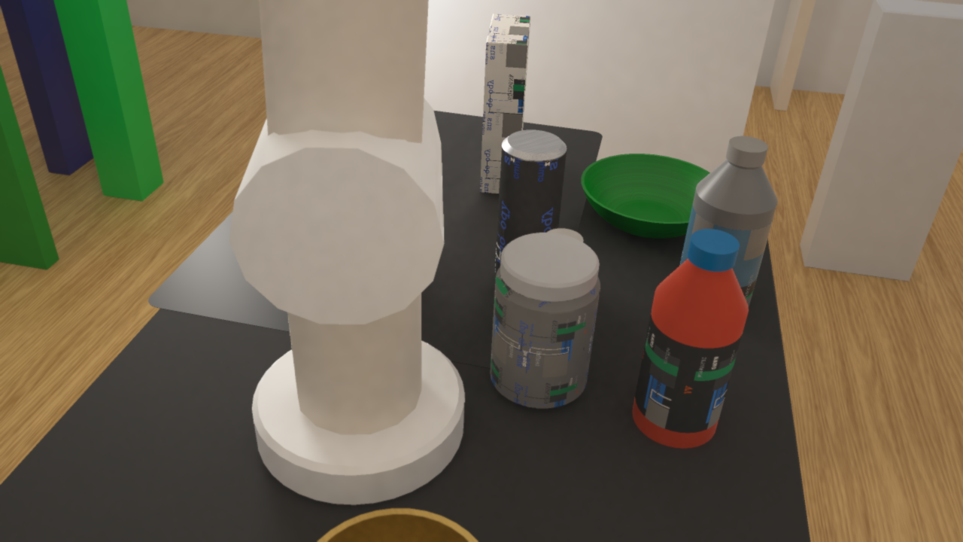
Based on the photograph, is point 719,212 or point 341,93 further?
point 719,212

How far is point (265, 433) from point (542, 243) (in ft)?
0.743

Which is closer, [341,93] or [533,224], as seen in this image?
[341,93]

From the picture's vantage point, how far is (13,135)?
189.1 centimetres

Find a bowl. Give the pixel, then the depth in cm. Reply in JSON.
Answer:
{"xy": [643, 193], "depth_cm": 87.0}

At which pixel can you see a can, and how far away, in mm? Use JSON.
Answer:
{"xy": [529, 186], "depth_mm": 664}

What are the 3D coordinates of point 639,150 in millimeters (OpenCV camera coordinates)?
(239, -182, 1243)

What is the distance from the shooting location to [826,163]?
2144mm

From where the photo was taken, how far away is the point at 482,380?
0.629 m

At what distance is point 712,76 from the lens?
115.9 cm

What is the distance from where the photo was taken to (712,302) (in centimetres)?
51.7

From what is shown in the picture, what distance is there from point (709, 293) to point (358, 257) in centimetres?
22.5

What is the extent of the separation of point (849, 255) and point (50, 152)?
2.299 meters

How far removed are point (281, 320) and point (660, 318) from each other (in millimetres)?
317

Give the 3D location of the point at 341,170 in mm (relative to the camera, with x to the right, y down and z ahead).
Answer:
(-68, -49, 403)

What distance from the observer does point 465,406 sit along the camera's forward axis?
1.983 feet

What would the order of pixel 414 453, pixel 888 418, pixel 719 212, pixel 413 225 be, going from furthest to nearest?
pixel 888 418 → pixel 719 212 → pixel 414 453 → pixel 413 225

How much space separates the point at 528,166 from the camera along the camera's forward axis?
2.148 ft

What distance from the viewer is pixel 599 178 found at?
2.810 feet
